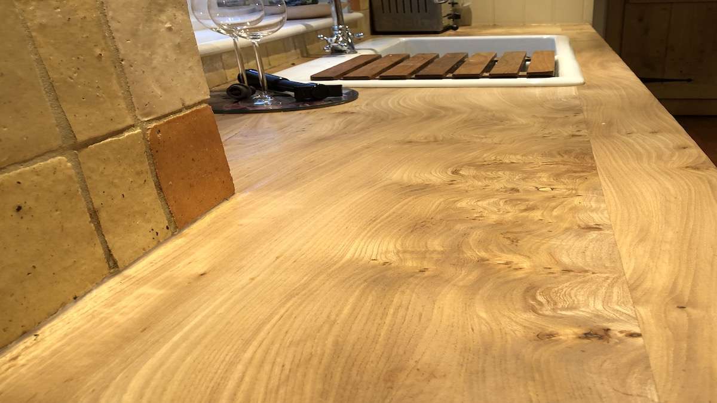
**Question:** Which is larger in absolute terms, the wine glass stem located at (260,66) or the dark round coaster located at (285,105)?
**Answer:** The dark round coaster.

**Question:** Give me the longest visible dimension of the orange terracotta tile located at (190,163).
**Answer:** Around 0.3 feet.

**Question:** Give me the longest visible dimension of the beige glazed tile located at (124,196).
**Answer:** Around 0.4 feet.

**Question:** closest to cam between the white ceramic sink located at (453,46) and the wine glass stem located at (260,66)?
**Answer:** The wine glass stem.

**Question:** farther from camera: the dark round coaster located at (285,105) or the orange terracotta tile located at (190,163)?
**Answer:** The dark round coaster.

